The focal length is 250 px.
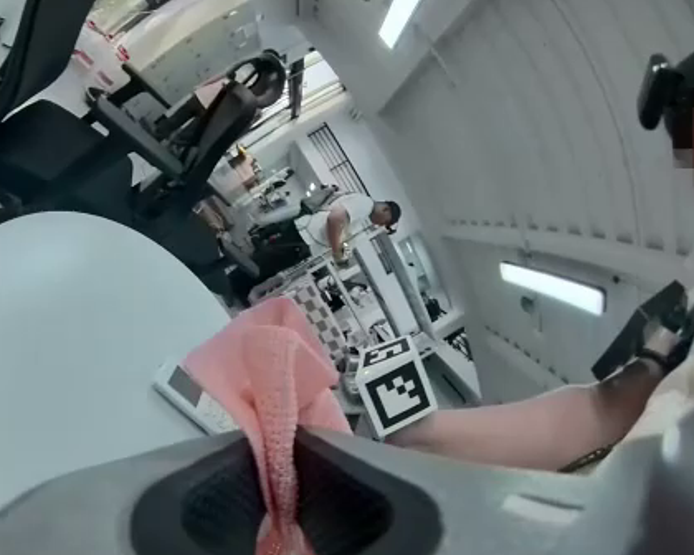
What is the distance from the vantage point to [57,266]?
0.425 feet

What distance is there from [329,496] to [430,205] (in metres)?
4.163

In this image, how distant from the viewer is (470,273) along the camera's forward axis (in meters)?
3.778

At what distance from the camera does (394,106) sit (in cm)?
317.4

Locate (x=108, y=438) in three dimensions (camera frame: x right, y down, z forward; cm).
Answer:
(-17.1, 12.0, 10.6)

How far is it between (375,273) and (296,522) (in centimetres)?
353.0

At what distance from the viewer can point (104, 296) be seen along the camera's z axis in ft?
0.579

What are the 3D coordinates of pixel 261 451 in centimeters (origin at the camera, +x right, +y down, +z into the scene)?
(-2.9, 6.7, 7.7)

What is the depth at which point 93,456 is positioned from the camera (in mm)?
86

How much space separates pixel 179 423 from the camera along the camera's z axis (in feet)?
0.615

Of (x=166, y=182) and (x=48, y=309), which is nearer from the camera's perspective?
(x=48, y=309)

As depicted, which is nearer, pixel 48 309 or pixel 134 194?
pixel 48 309

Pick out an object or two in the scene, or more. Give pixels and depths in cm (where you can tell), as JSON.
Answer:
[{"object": "pink cloth", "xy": [276, 372], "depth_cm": 8.8}, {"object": "round white table", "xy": [22, 342]}, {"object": "remote", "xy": [182, 390], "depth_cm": 21.5}]

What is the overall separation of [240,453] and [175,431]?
0.617 ft

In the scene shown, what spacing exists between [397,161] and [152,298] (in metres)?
4.183

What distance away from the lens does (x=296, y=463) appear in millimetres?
83

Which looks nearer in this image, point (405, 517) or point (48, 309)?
point (405, 517)

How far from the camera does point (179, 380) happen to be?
8.61 inches
